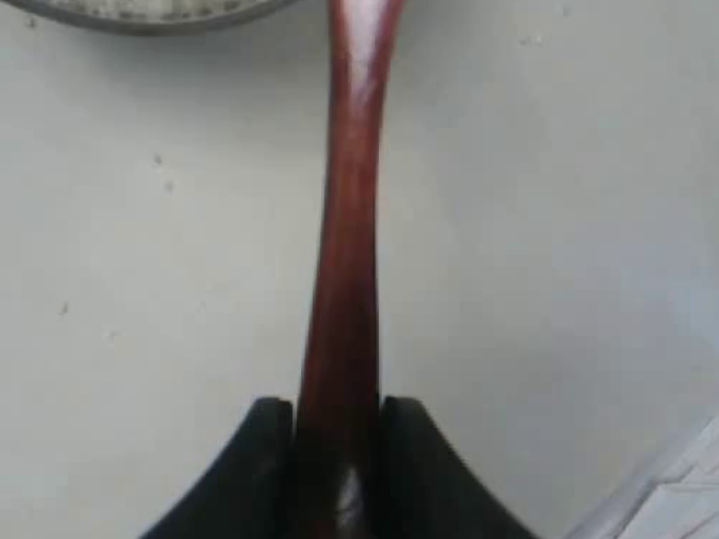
1. Where along the depth axis is the spot at pixel <54, 95>, counting from the camera? (in centimeters)
about 21.6 centimetres
2. Say how far the spot at pixel <383, 196> is from the spot at pixel <414, 444>. (in centimeters)
about 19.9 centimetres
3. Estimate the camera's range to the spot at pixel <146, 361>. (in centimeters)
about 27.4 centimetres
4. If you stretched a string from the spot at pixel <466, 6> straight to the spot at pixel <254, 101>, how long would it be? (in centimeters)
about 8.9 centimetres
5. does the spot at pixel <414, 444> sit closer to the lens than the spot at pixel <466, 6> does
yep
